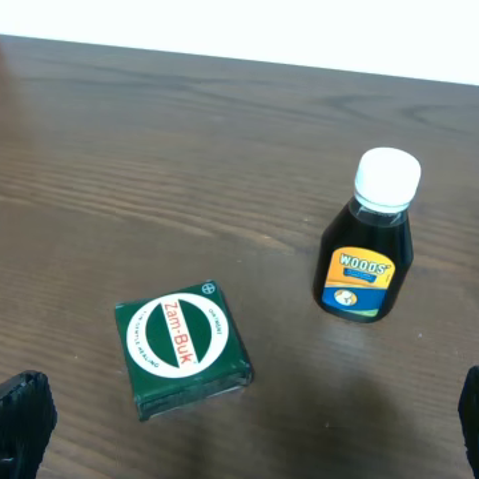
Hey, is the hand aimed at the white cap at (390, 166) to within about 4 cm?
no

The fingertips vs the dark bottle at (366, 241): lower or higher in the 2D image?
In the 2D image, the fingertips appear lower than the dark bottle at (366, 241).

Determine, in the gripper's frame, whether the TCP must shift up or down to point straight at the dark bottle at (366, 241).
Shift down.

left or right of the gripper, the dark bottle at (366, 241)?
Right, I think.

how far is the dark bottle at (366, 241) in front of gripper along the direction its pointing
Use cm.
About 14.1 cm along the axis.

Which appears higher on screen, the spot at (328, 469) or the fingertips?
The fingertips are higher in the camera image.

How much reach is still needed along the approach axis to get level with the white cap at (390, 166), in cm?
Around 13.9 cm forward.

